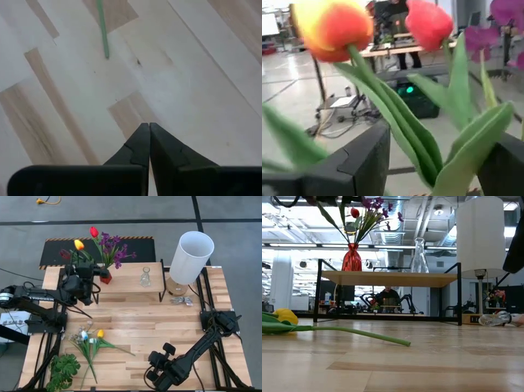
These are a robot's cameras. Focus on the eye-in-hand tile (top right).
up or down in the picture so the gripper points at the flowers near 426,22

Up

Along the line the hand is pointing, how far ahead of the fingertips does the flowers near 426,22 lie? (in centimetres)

9.5 centimetres

